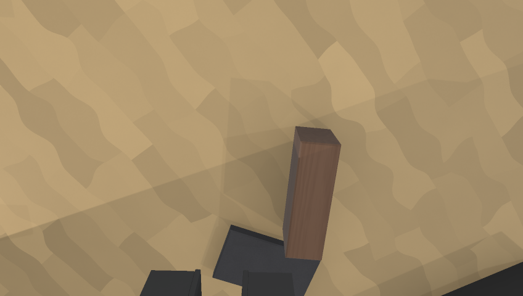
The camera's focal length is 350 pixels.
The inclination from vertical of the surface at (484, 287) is 0°.
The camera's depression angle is 72°.
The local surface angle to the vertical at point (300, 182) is 90°.
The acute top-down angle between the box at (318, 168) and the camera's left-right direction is 85°.
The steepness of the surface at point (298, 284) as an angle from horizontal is 0°.
